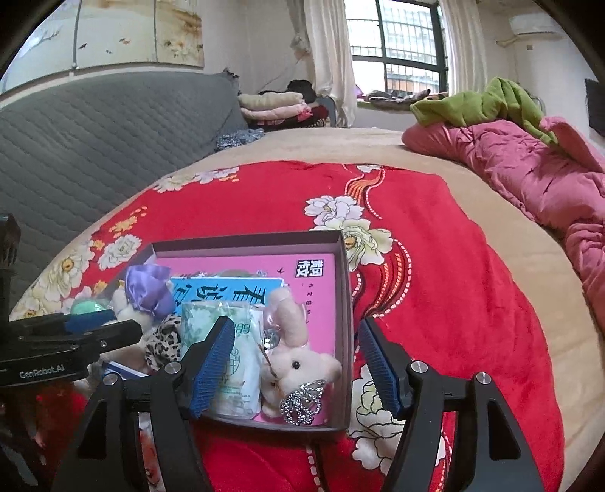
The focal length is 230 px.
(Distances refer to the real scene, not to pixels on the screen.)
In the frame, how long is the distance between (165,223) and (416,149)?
940 millimetres

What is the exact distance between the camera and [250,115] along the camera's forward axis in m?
1.581

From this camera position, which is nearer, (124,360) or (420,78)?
(124,360)

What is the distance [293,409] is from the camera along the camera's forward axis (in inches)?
4.42

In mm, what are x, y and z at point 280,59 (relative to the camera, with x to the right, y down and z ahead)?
(-207, -2310, 1960)

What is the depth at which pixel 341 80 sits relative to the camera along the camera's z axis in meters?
1.933

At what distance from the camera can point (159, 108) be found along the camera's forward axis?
0.769 meters

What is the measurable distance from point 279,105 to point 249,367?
1899mm

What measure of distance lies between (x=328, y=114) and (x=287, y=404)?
102.24 inches

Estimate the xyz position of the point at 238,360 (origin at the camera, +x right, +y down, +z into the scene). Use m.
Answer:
(-0.037, 0.062, 0.132)

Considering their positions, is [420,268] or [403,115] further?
[403,115]

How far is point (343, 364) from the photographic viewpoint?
14.8 centimetres

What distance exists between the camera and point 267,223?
0.383 m

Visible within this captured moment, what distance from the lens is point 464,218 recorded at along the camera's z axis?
0.346 m

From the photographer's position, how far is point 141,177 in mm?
733

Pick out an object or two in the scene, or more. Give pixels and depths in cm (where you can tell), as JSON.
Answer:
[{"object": "tissue pack", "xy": [233, 359]}, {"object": "pink plush", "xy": [299, 355], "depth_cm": 13.9}, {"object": "grey headboard", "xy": [94, 132]}, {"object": "box", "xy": [342, 302]}, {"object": "pink quilt", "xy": [529, 181]}]

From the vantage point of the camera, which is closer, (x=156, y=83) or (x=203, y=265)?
(x=203, y=265)

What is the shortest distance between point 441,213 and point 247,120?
177.6 centimetres
